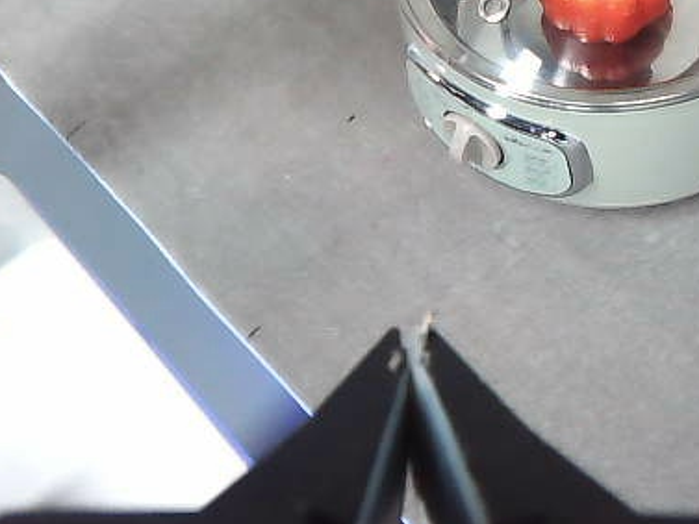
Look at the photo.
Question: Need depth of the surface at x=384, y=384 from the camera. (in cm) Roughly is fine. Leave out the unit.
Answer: 11

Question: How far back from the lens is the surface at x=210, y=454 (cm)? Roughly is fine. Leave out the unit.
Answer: 52

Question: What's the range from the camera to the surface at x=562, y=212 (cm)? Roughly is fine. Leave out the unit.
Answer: 50

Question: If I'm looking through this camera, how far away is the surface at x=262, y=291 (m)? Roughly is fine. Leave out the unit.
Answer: 0.54

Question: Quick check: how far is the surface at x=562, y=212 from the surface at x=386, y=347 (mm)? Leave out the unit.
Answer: 399

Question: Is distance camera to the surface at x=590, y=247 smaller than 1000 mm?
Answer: yes

